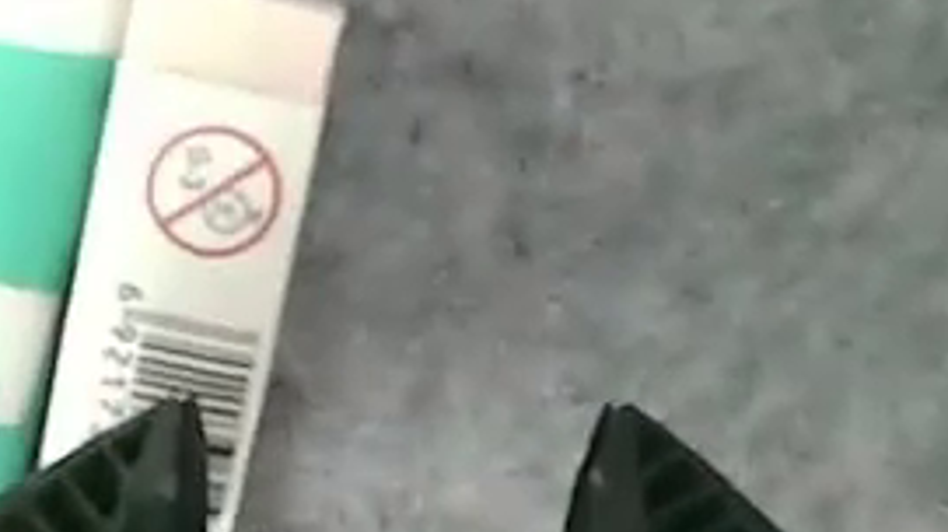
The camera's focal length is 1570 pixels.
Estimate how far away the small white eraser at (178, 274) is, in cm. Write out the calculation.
Physical span ≈ 1.7 cm
Opposite edges: (83, 255), (282, 296)
Apparent span = √((282 - 83)² + (296 - 255)²) = 203 px
Distance from the camera = focal length · physical span / apparent span = 1570 · 1.7 / 203 = 13.1 cm
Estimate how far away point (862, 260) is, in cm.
14.0
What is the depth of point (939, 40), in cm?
13.7
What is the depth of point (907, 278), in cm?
14.0
